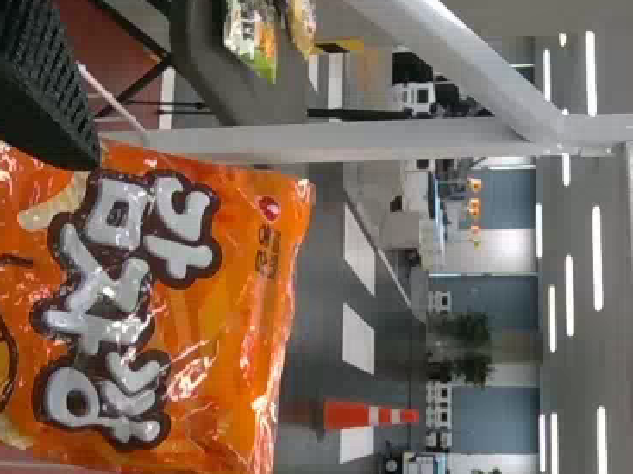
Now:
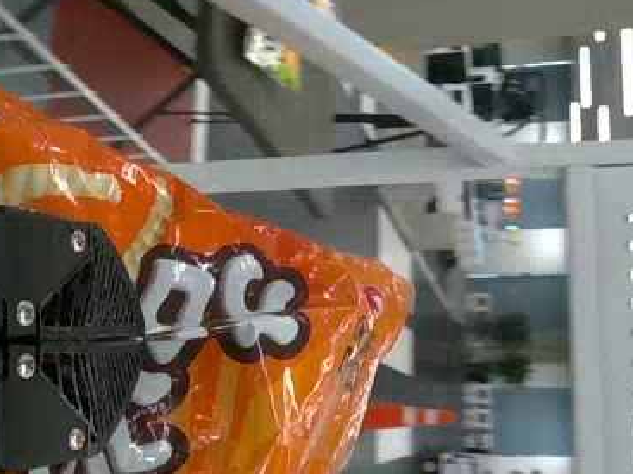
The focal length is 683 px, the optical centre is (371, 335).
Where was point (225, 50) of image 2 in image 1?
[202, 36]
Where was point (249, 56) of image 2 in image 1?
[227, 42]
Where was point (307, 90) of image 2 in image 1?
[281, 82]
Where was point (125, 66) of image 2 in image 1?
[87, 50]
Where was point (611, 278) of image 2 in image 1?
out of view
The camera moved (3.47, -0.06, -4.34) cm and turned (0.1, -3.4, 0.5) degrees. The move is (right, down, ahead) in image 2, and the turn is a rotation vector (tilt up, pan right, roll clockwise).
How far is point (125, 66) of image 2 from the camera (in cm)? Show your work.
In image 1: (87, 50)
Lens distortion: small
Without the rotation = (87, 50) rotated by (-0.1, 3.4, -0.5) degrees = (131, 60)
Shift in x = 131 - 125 = 6 px, too small to triangulate
Estimated depth ≈ 210.3 cm
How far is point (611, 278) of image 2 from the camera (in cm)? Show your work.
In image 1: out of view, so can't triangulate
Estimated depth ≈ 31.9 cm
